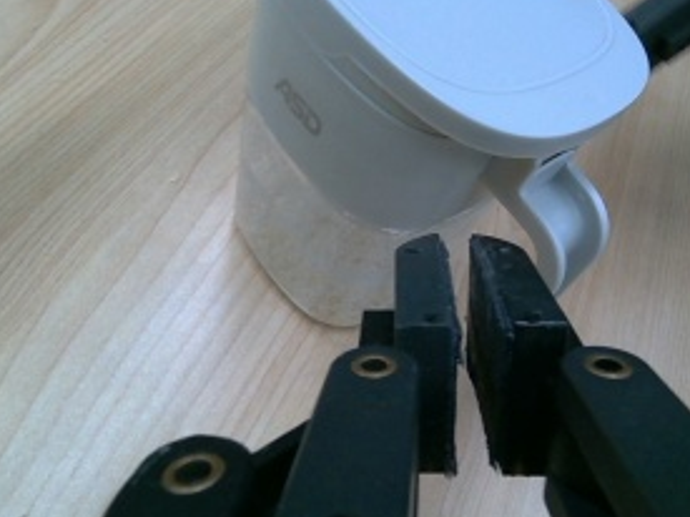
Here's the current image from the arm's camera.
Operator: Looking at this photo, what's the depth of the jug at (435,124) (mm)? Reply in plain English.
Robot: 105 millimeters, roughly.
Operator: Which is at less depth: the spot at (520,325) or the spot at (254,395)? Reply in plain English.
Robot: The spot at (520,325) is closer to the camera.
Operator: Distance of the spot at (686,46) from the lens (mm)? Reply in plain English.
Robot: About 149 millimeters from the camera.
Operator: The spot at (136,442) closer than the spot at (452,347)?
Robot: no
